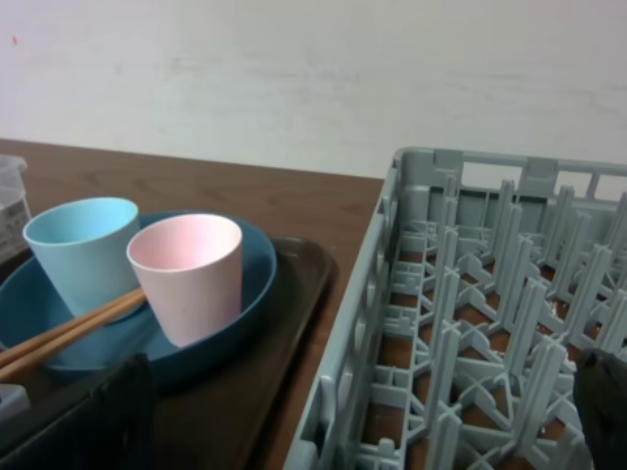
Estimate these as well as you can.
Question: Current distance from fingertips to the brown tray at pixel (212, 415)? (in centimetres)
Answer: about 22.3 centimetres

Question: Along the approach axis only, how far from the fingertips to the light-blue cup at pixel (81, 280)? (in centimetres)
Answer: about 18.7 centimetres

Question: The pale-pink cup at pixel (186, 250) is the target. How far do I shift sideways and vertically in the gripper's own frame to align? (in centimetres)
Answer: left by 13.1 centimetres, down by 7.5 centimetres

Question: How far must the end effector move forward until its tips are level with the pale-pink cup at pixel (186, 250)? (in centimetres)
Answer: about 21.7 centimetres

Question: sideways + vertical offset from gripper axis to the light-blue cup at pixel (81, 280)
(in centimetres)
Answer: left by 19.8 centimetres, down by 8.5 centimetres

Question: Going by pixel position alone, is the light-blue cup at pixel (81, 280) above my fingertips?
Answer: yes

